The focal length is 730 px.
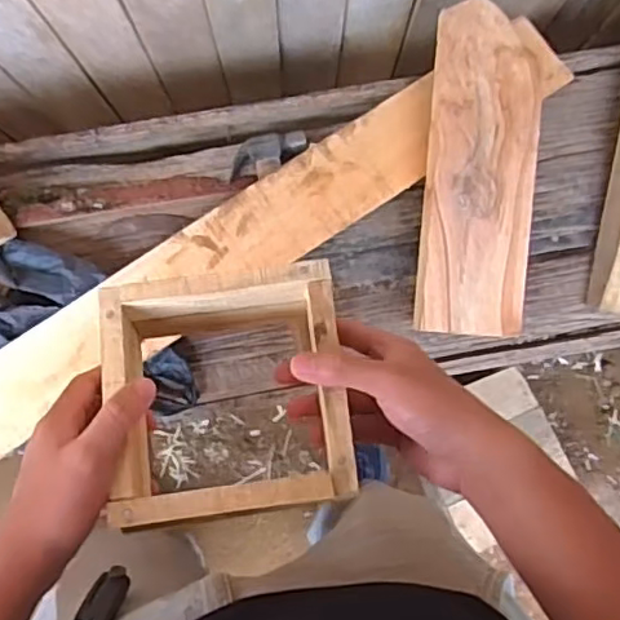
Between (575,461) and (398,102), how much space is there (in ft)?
2.67

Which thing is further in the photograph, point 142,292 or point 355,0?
point 355,0

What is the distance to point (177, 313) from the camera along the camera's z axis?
489 mm

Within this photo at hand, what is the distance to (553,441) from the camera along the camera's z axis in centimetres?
121.4

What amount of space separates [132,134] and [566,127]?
0.50 m

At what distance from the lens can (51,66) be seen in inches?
34.67

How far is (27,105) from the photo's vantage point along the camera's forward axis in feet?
3.19

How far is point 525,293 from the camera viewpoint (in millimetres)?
813

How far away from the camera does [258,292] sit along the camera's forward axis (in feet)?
1.59

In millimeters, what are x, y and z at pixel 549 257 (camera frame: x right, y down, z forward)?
(276, -60, 831)

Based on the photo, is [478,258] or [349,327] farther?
[478,258]

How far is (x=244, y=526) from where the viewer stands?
1.29 meters

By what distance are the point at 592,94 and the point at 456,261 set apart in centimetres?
26.2

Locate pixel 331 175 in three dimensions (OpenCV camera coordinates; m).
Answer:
(0.024, -0.147, 0.798)

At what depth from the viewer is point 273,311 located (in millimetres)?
525

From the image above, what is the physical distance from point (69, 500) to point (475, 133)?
56.3 cm

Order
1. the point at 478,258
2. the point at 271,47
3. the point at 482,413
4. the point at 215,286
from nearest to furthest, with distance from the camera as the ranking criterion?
the point at 482,413, the point at 215,286, the point at 478,258, the point at 271,47

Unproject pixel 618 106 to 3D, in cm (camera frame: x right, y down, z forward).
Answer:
(35.7, -23.5, 83.6)

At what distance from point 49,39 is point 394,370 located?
24.08 inches

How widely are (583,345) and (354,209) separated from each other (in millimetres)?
306

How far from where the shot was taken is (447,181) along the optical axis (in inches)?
30.66

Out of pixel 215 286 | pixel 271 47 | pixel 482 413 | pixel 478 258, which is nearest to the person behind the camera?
pixel 482 413
